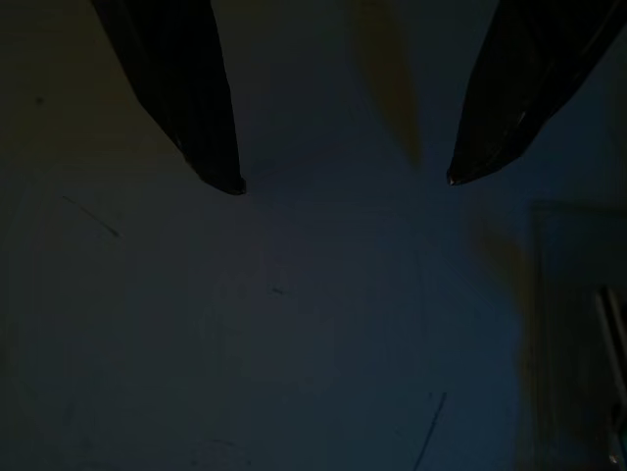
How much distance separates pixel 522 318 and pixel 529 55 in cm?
7.1

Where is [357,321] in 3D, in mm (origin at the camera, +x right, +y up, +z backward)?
(12, -22, -108)

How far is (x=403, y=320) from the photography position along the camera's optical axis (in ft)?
0.36

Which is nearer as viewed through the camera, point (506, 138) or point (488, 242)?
point (506, 138)

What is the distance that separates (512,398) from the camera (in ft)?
0.35

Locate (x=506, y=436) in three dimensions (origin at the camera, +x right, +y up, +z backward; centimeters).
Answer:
(5.3, -5.4, -10.7)

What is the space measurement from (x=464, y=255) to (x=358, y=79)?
5.9 cm

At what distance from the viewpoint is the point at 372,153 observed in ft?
0.37

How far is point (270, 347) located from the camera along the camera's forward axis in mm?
105

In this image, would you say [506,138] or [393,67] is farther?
[393,67]

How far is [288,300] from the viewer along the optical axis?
0.11 m

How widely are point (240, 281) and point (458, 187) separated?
67 mm

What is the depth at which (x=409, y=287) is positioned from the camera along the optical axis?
11.0 cm

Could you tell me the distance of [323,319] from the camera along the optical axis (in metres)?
0.11

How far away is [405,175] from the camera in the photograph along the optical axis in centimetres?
11.2

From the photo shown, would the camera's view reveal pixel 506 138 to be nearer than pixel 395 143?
Yes

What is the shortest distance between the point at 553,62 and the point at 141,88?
7.4 cm

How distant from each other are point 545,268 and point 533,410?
40 mm

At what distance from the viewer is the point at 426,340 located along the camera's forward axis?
109 millimetres

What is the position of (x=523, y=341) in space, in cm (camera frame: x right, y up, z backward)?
(6.0, -2.9, -11.0)

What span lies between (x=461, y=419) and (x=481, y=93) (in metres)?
0.09
